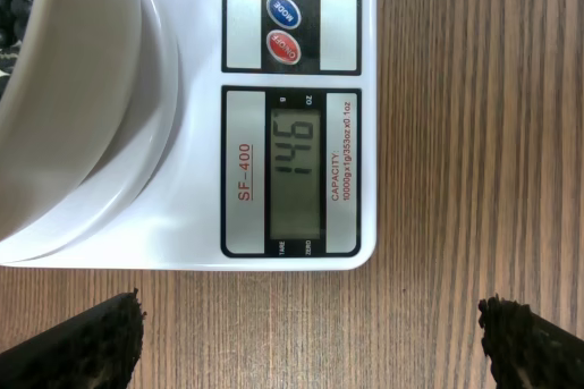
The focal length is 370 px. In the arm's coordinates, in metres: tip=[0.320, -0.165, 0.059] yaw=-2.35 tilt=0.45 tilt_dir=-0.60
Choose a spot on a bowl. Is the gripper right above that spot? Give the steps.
Bowl: at (54, 123)
Going straight down, the gripper lands at: (331, 267)
Error right in the image ≈ -0.055 m
Error up in the image ≈ 0.047 m
Image right, in the arm's axes = (cos(yaw), sin(yaw)) = (cos(-2.35), sin(-2.35)) = (-0.703, -0.711)
Image up, in the arm's axes = (-sin(yaw), cos(yaw)) = (0.711, -0.703)
Move = error right × image right + error up × image up = -0.055 × (-0.703, -0.711) + 0.047 × (0.711, -0.703) = (0.072, 0.006) m
Target = tip + move = (0.320, -0.165) + (0.072, 0.006) = (0.392, -0.159) m
Distance to move = √(0.072² + 0.006²) = 0.072 m
Lined up (within 0.02 m)? 0.072 ≥ 0.02, so no
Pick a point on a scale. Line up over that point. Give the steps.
Scale: at (228, 186)
Going straight down, the gripper lands at: (331, 267)
Error right in the image ≈ -0.040 m
Error up in the image ≈ 0.032 m
Image right, in the arm's axes = (cos(yaw), sin(yaw)) = (cos(-2.35), sin(-2.35)) = (-0.703, -0.711)
Image up, in the arm's axes = (-sin(yaw), cos(yaw)) = (0.711, -0.703)
Move = error right × image right + error up × image up = -0.040 × (-0.703, -0.711) + 0.032 × (0.711, -0.703) = (0.051, 0.006) m
Target = tip + move = (0.320, -0.165) + (0.051, 0.006) = (0.371, -0.159) m
Distance to move = √(0.051² + 0.006²) = 0.051 m
Lined up before the move (within 0.02 m)? 0.051 ≥ 0.02, so no
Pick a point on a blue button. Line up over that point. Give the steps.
Blue button: at (284, 13)
Going straight down, the gripper lands at: (331, 267)
Error right in the image ≈ -0.020 m
Error up in the image ≈ 0.103 m
Image right, in the arm's axes = (cos(yaw), sin(yaw)) = (cos(-2.35), sin(-2.35)) = (-0.703, -0.711)
Image up, in the arm's axes = (-sin(yaw), cos(yaw)) = (0.711, -0.703)
Move = error right × image right + error up × image up = -0.020 × (-0.703, -0.711) + 0.103 × (0.711, -0.703) = (0.087, -0.058) m
Target = tip + move = (0.320, -0.165) + (0.087, -0.058) = (0.407, -0.223) m
Distance to move = √(0.087² + (-0.058)²) = 0.105 m
Lined up before the move (within 0.02 m)? 0.105 ≥ 0.02, so no
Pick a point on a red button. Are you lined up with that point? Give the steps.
Red button: at (284, 48)
Going straight down, the gripper lands at: (331, 267)
Error right in the image ≈ -0.019 m
Error up in the image ≈ 0.088 m
Image right, in the arm's axes = (cos(yaw), sin(yaw)) = (cos(-2.35), sin(-2.35)) = (-0.703, -0.711)
Image up, in the arm's axes = (-sin(yaw), cos(yaw)) = (0.711, -0.703)
Move = error right × image right + error up × image up = -0.019 × (-0.703, -0.711) + 0.088 × (0.711, -0.703) = (0.076, -0.048) m
Target = tip + move = (0.320, -0.165) + (0.076, -0.048) = (0.396, -0.213) m
Distance to move = √(0.076² + (-0.048)²) = 0.090 m
Lined up (within 0.02 m)? 0.090 ≥ 0.02, so no
